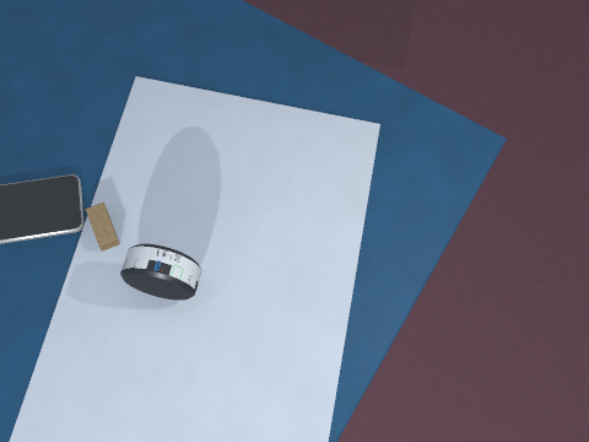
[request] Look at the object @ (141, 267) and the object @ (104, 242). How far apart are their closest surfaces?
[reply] 36 mm
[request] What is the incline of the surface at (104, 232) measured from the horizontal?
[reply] 0 deg
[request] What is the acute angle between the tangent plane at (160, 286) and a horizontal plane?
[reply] 90 deg
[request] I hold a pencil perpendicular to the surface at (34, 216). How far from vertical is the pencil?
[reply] 0 deg
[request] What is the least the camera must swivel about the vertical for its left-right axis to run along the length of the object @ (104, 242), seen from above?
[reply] 65 deg
